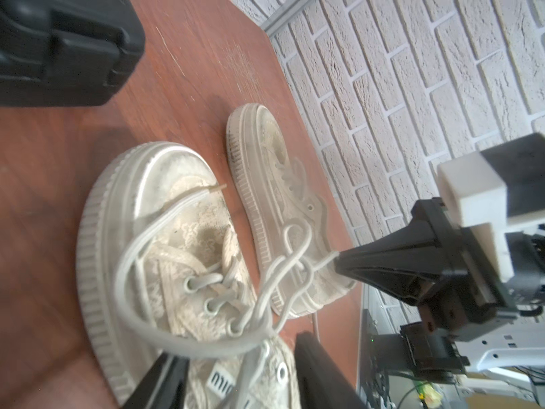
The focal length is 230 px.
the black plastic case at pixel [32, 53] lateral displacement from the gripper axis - left: 8.7 centimeters
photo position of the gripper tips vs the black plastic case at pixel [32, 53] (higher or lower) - lower
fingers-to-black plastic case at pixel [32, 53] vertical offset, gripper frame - up: 10.0 centimeters
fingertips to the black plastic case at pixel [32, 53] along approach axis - 4.9 centimeters
